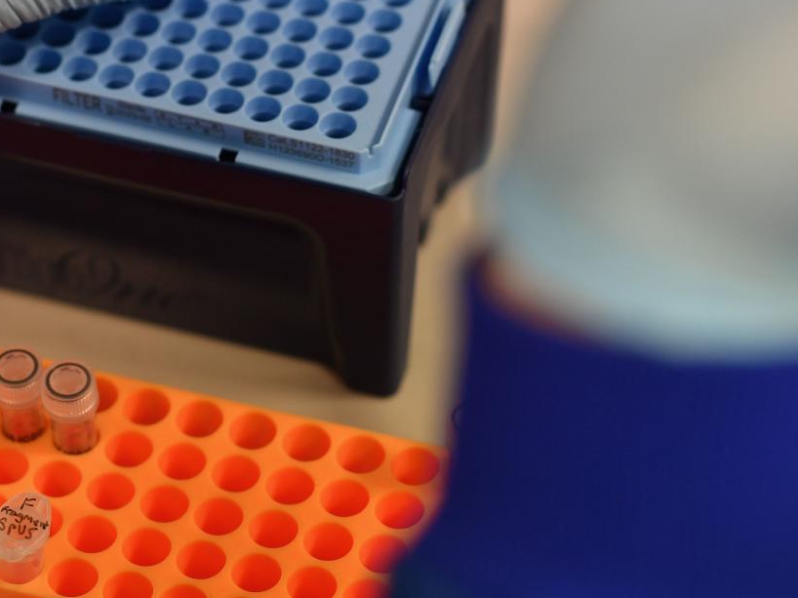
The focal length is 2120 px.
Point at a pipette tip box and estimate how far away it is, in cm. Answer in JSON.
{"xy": [211, 139], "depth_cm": 50.1}
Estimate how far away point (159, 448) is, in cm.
49.7
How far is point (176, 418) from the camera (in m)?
0.502
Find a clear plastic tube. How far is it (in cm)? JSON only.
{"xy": [18, 393], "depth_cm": 49.1}
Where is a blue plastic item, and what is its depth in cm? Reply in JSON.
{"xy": [243, 49], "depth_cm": 51.7}
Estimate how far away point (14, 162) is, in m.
0.521
